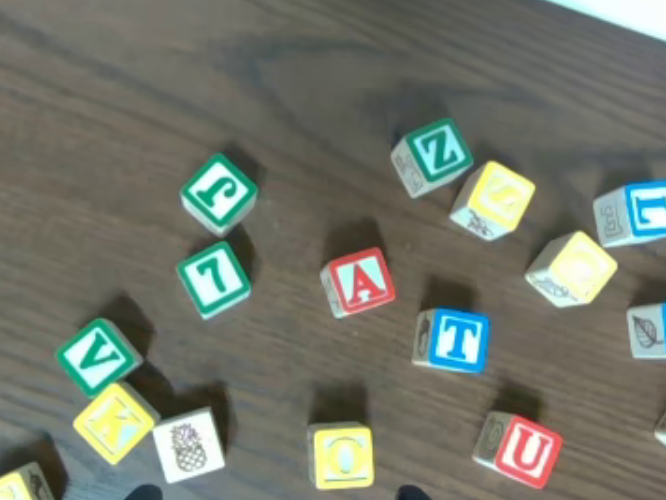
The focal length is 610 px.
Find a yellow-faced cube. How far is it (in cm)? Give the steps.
Position in the image: (115, 420)
Endpoints: (91, 445), (139, 398)
Size in the image = sqrt((139 - 91)**2 + (445 - 398)**2) = 67 px
True size ~ 3.3 cm
Distance from the camera = focal length * true size / size in the image = 610 * 3.3 / 67 = 30.0 cm
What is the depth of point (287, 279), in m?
0.348
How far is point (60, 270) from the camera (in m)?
0.339
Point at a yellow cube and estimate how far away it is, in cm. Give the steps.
Position in the image: (498, 191)
Endpoints: (475, 232), (509, 171)
Size in the image = sqrt((509 - 475)**2 + (232 - 171)**2) = 70 px
True size ~ 3.7 cm
Distance from the camera = focal length * true size / size in the image = 610 * 3.7 / 70 = 32.2 cm
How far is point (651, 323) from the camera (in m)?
0.340
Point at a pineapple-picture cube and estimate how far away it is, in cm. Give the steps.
Position in the image: (186, 437)
Endpoints: (180, 417), (197, 475)
Size in the image = sqrt((197 - 180)**2 + (475 - 417)**2) = 60 px
True size ~ 3.0 cm
Distance from the camera = focal length * true size / size in the image = 610 * 3.0 / 60 = 30.5 cm
